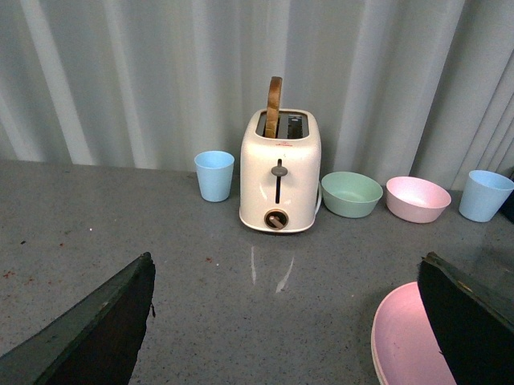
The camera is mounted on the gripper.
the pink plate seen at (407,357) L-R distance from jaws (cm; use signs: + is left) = -16
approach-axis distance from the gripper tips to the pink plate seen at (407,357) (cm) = 14
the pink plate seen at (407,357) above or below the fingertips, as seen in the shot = below
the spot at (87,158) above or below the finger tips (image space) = above
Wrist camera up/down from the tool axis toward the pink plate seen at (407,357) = down
